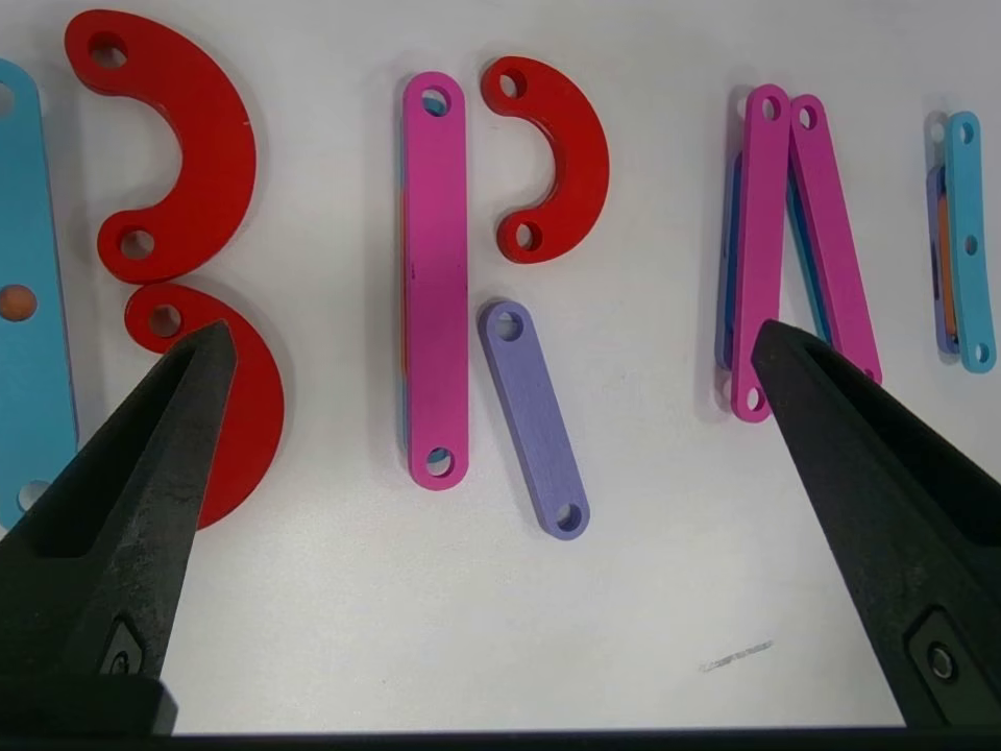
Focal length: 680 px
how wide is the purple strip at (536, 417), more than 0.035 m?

nope

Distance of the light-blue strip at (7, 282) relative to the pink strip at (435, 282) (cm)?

Roughly 11.6 cm.

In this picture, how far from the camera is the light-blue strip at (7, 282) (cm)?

16.8 cm, roughly.

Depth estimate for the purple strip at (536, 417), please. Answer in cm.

That's 23.2 cm.

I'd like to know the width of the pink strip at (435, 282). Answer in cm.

I'd put it at 2.1 cm.

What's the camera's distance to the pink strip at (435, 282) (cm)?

Approximately 21.2 cm.

